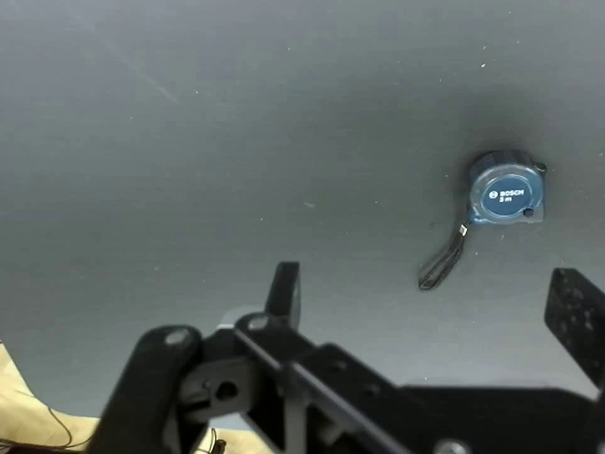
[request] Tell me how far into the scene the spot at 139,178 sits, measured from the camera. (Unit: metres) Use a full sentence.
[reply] In camera coordinates, the spot at 139,178 has a depth of 0.467 metres.
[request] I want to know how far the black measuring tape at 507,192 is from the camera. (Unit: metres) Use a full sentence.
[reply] The range from the camera to the black measuring tape at 507,192 is 0.363 metres.
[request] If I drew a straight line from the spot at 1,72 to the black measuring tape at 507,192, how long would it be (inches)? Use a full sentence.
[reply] The actual distance between the spot at 1,72 and the black measuring tape at 507,192 is close to 17.8 inches.
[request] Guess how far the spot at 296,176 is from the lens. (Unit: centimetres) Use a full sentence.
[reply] The camera is separated from the spot at 296,176 by 43.1 centimetres.
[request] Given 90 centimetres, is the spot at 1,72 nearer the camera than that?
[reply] yep
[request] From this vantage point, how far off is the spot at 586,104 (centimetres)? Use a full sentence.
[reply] The spot at 586,104 has a depth from the camera of 34.9 centimetres.
